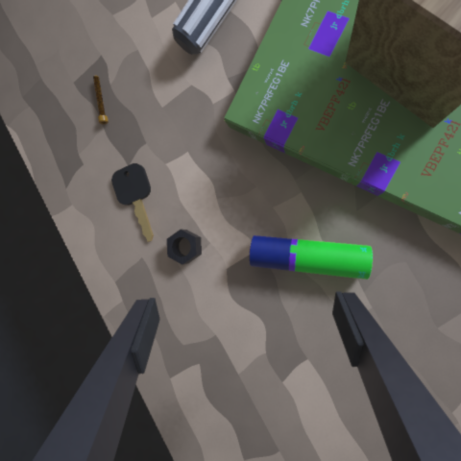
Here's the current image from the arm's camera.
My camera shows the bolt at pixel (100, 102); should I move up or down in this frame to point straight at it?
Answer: Up.
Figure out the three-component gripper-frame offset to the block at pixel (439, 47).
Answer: Right 7.2 cm / up 7.6 cm / forward 5.3 cm.
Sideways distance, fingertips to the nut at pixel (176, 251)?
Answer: Left 4.2 cm.
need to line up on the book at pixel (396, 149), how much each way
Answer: Right 8.1 cm / up 3.1 cm.
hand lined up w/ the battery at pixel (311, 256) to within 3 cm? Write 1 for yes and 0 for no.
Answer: 0
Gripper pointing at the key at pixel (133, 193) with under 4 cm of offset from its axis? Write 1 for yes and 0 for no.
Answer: 0
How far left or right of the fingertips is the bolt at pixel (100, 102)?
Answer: Left 9.7 cm.
